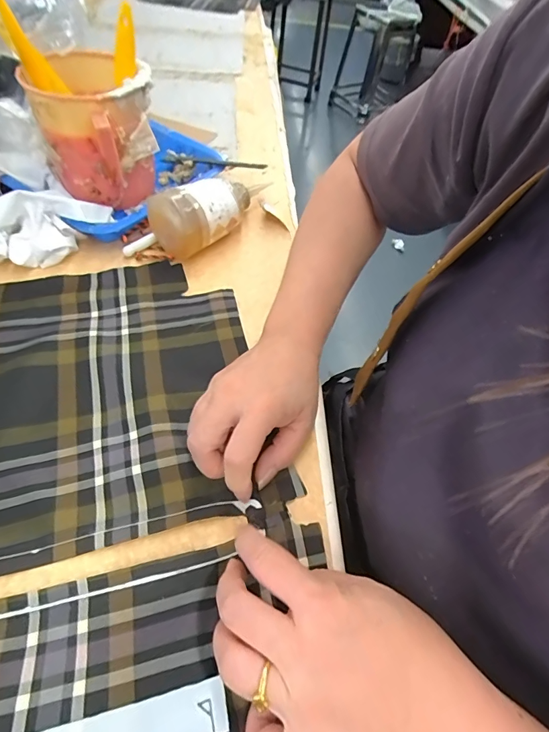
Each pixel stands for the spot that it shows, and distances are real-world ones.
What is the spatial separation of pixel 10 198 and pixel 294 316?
31.1 cm

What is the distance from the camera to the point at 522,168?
20.6 cm

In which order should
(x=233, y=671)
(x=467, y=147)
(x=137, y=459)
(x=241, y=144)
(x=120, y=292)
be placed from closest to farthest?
(x=233, y=671) → (x=467, y=147) → (x=137, y=459) → (x=120, y=292) → (x=241, y=144)

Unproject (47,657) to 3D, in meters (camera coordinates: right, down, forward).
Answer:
(-0.127, 0.164, 0.221)

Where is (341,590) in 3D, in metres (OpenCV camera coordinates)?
(0.035, 0.115, 0.202)

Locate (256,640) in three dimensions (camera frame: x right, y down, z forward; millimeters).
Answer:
(-9, 134, 192)

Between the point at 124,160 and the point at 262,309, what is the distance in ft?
0.729

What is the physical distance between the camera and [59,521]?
26.3 centimetres

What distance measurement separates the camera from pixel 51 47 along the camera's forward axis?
0.388m

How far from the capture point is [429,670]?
179mm

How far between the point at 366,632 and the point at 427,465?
3.53 inches

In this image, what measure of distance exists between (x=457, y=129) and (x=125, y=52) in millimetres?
349

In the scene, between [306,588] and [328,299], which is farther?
[328,299]

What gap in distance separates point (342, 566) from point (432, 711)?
93 millimetres

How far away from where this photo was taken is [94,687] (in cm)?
21.5

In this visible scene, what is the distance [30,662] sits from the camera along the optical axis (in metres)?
0.218

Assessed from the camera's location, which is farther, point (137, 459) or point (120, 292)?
point (120, 292)

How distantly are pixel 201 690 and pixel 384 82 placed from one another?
288.6cm

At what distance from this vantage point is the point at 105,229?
41.2 centimetres

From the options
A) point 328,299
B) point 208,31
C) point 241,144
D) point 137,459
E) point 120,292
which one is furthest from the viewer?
point 208,31

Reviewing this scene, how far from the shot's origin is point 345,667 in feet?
0.587

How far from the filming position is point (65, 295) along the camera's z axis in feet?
1.249

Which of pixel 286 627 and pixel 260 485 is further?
pixel 260 485
